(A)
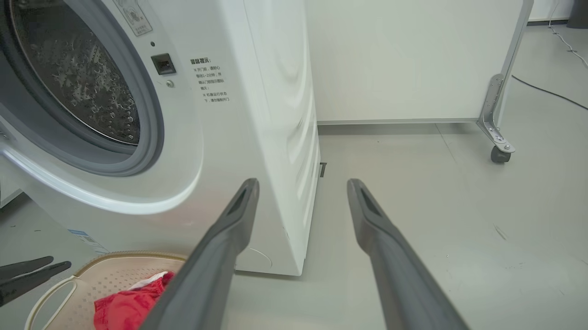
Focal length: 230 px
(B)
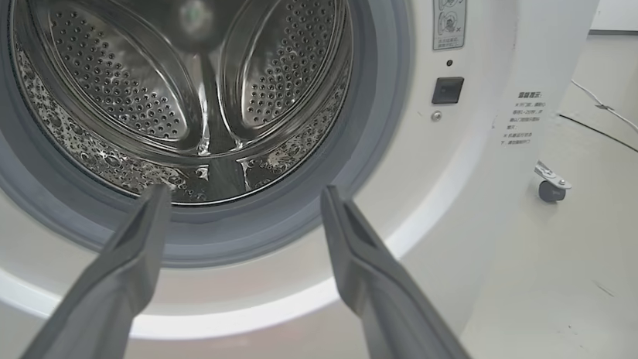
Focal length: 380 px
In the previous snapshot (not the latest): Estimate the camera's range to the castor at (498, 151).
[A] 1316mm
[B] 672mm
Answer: B
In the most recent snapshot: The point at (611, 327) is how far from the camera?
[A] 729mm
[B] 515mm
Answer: A
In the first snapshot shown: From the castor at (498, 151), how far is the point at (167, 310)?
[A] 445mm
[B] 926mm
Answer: B
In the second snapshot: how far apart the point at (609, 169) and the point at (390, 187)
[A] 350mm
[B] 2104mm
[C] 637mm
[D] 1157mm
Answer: D
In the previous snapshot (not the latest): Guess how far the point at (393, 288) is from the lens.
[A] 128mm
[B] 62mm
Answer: B
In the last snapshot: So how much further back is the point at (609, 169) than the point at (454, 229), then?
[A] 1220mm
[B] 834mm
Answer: B
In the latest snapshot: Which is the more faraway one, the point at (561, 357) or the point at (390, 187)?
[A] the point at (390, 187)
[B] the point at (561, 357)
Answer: B
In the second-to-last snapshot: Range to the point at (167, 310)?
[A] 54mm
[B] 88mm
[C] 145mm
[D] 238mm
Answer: A
